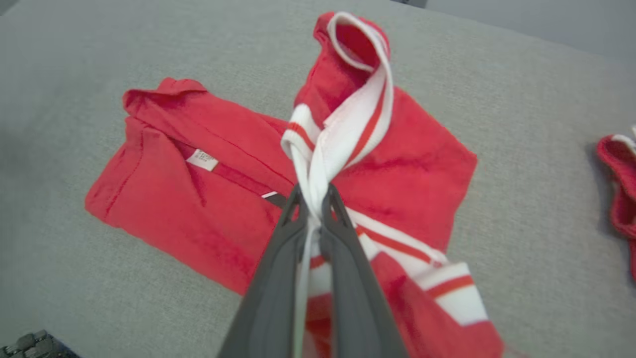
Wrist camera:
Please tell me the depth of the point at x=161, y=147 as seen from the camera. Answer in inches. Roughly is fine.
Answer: The z-distance from the camera to the point at x=161, y=147 is 8in.
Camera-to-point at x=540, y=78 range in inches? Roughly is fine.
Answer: Looking through the camera, the point at x=540, y=78 is about 10in away.
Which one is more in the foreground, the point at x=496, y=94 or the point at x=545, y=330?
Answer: Depth-wise, of the point at x=496, y=94 and the point at x=545, y=330, the nearer is the point at x=545, y=330.
